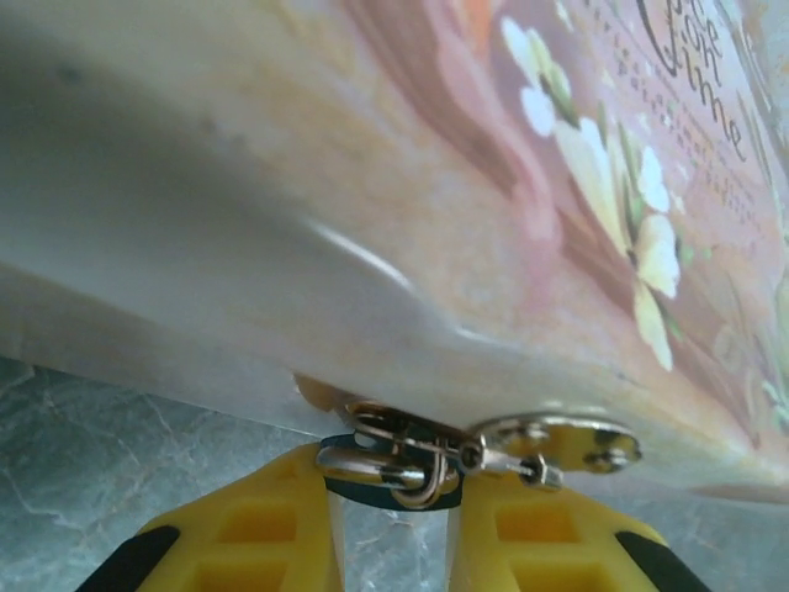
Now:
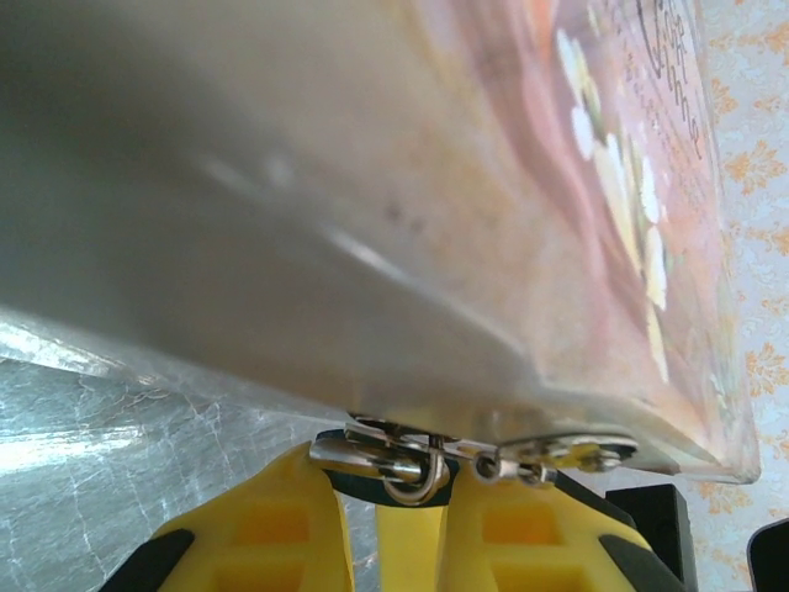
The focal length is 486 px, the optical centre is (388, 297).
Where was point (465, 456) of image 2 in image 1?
moved
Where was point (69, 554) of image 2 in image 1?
out of view
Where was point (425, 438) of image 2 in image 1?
moved
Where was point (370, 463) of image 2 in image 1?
moved
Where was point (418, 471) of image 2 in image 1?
moved
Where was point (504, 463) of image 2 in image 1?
moved
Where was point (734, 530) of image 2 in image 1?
out of view
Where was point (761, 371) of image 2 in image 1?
out of view
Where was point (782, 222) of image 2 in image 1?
out of view
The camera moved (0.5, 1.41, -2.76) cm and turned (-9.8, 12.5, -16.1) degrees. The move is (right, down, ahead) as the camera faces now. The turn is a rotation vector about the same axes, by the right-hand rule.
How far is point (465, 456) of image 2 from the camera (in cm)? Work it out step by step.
Same point in image 1: it moved, so can't triangulate
Depth ~ 7.7 cm
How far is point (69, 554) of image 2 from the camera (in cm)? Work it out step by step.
Same point in image 1: out of view, so can't triangulate
Depth ~ 16.3 cm
